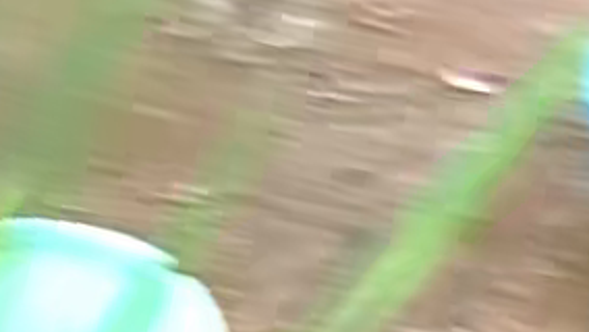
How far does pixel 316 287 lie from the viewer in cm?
113.0

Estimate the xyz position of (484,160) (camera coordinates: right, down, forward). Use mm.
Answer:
(175, -5, 1215)

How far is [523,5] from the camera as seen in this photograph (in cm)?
149.7

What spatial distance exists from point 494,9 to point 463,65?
10.8 cm

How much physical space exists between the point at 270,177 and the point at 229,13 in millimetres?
327

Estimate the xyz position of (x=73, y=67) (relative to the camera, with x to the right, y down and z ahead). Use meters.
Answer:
(-0.298, -0.134, 1.837)

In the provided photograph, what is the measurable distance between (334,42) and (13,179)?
53.5cm

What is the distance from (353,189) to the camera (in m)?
1.185

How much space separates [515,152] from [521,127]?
0.026m

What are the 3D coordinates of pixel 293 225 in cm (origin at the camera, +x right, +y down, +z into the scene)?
(-0.1, 5.1, 115.7)

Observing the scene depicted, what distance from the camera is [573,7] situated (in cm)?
149.1

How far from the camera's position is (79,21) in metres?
1.847

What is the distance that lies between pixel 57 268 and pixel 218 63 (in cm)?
41.6

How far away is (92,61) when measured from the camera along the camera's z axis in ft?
6.084

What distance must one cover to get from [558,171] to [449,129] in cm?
11.2

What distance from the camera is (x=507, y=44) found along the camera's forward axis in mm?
1453

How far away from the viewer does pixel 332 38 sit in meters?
1.445

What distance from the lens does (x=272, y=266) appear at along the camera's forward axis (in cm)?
113.1
